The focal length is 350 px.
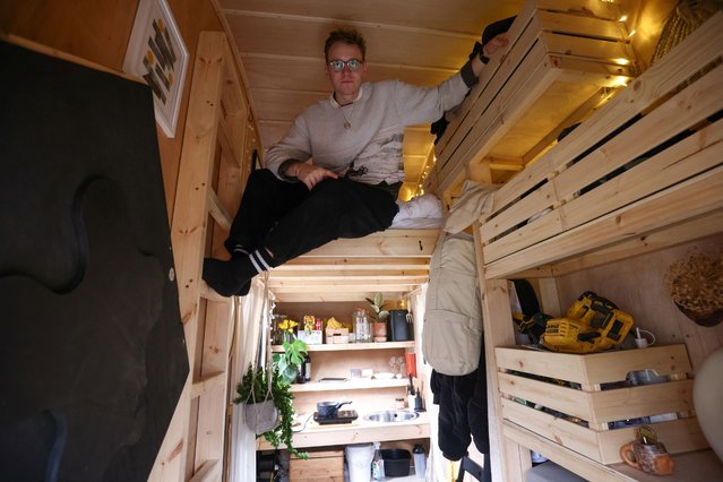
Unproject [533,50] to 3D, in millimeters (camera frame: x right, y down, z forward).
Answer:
(615, -682, 1258)

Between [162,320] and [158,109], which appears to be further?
[158,109]

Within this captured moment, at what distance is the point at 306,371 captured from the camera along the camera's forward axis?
411 centimetres

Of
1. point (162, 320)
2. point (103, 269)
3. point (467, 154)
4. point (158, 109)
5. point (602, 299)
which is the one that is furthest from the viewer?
point (467, 154)

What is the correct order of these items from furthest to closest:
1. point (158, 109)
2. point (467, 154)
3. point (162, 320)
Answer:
point (467, 154), point (158, 109), point (162, 320)

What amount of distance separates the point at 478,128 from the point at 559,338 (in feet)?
3.20

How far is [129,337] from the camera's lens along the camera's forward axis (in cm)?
72

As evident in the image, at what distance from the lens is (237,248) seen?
60.2 inches

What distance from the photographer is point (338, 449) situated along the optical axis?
382 cm

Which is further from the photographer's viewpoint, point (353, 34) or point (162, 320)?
point (353, 34)

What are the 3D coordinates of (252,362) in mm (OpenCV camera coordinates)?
(-779, 872, 2521)

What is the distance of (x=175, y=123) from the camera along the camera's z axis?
48.1 inches

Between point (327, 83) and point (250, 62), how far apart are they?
50 cm

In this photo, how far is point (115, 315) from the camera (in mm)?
673

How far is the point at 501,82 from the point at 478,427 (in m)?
1.60

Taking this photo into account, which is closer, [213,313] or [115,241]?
[115,241]

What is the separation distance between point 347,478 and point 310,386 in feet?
3.23

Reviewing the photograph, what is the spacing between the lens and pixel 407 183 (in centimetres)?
363

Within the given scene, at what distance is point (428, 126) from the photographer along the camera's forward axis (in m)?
2.83

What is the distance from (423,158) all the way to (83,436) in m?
3.04

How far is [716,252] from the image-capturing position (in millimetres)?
1114

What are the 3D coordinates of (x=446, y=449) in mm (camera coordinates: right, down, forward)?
(476, 1171, 1973)

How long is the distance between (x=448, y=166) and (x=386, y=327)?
275cm
